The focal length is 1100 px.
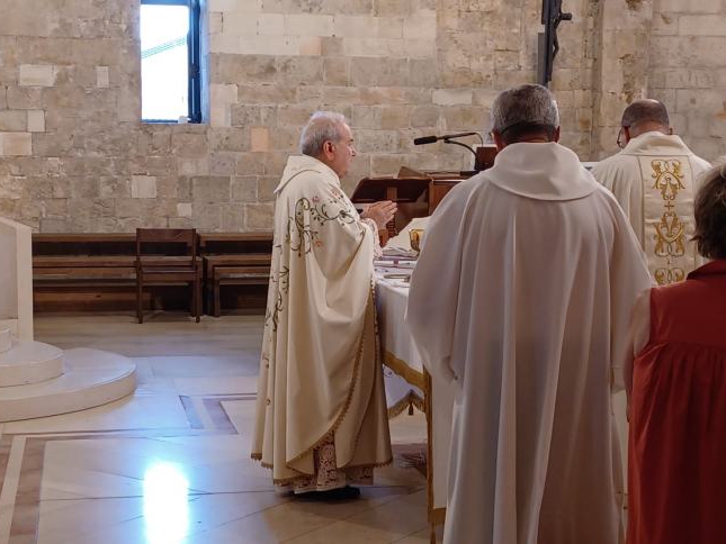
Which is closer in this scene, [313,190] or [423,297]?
[423,297]

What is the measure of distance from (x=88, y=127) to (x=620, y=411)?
8177mm

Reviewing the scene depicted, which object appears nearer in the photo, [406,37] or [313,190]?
[313,190]

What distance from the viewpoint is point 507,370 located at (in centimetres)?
295

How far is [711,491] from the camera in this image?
2.25 m

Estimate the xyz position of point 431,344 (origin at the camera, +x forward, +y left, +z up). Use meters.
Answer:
(3.03, -0.19, -0.20)

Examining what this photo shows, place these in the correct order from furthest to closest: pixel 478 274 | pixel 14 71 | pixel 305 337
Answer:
1. pixel 14 71
2. pixel 305 337
3. pixel 478 274

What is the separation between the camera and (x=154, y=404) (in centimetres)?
655

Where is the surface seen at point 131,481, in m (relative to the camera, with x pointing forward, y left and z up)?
(4.85, 1.03, -0.93)

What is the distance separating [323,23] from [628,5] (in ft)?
10.9

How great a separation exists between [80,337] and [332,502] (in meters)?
5.34

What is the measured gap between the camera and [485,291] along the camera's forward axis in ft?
9.76

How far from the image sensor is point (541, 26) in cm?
1208

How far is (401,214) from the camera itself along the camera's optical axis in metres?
5.89

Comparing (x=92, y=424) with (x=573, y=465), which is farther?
(x=92, y=424)

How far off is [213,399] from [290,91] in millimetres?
5558

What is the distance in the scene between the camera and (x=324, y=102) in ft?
38.3

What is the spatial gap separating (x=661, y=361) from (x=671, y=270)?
2.70 meters

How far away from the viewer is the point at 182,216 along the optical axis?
11.5 meters

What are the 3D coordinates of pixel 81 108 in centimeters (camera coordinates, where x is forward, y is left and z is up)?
(1110, 286, 166)

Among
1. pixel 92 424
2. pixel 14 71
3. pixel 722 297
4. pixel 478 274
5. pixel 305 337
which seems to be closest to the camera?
pixel 722 297

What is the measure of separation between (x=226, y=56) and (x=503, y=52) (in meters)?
3.03

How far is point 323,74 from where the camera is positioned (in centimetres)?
1163
